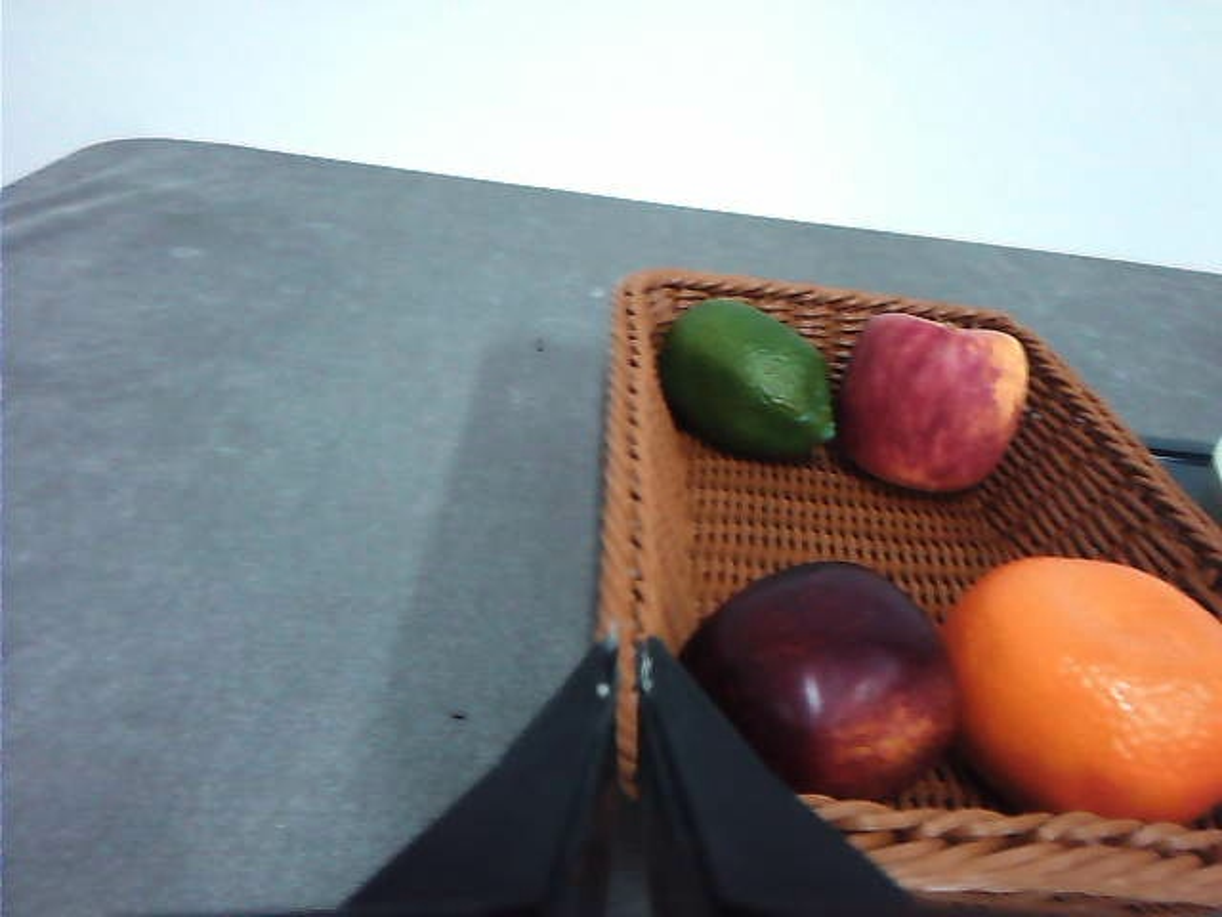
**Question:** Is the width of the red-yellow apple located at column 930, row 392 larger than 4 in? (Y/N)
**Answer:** N

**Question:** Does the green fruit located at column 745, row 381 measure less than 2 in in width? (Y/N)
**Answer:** N

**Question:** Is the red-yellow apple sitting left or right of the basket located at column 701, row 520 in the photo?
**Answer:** Right

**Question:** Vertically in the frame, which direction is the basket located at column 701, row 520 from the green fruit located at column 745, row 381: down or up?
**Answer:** Down

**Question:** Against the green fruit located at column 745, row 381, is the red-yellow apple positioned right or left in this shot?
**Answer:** Right

